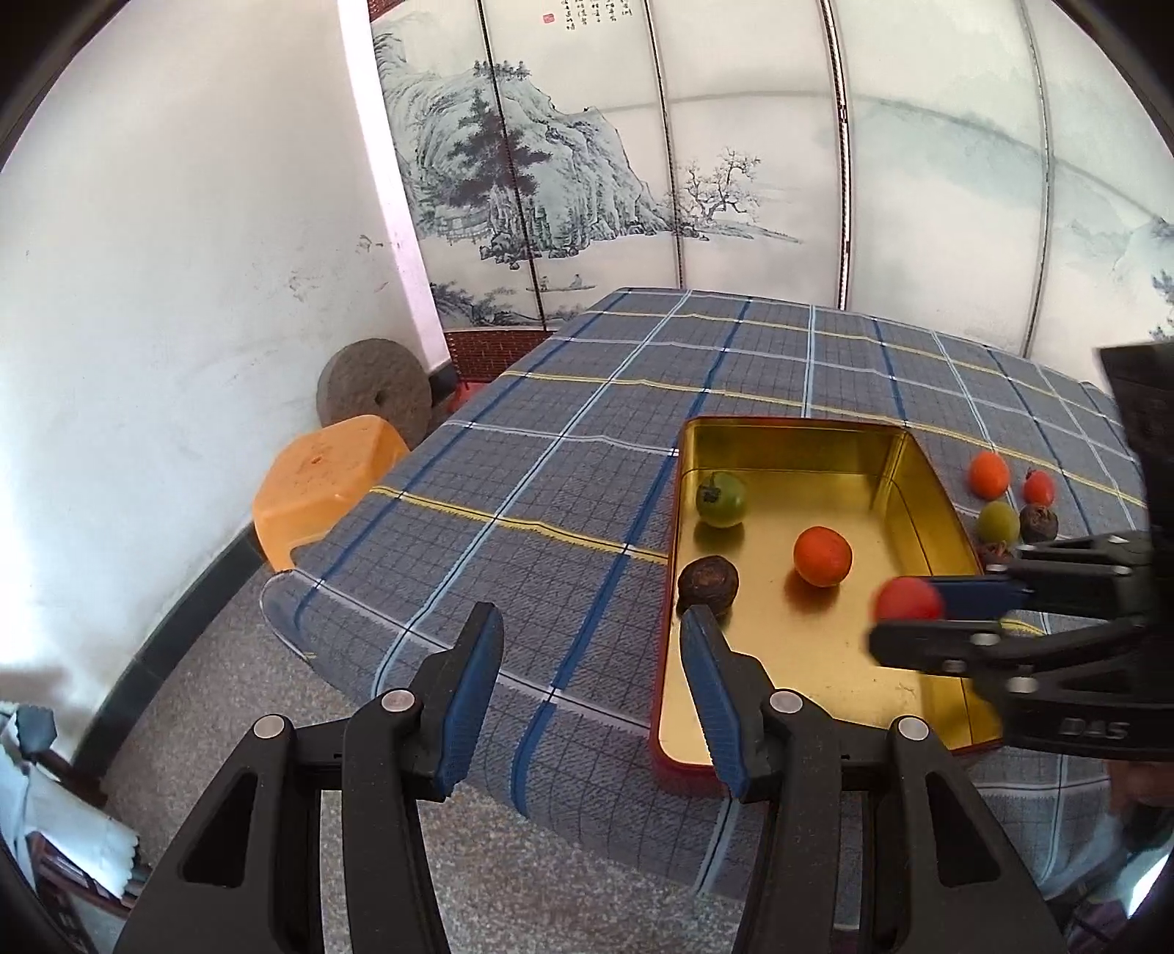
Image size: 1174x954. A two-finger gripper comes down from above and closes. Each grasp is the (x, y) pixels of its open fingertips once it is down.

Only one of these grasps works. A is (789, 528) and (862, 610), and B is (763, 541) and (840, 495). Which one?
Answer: A

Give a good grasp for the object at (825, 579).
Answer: [[775, 555], [861, 586]]

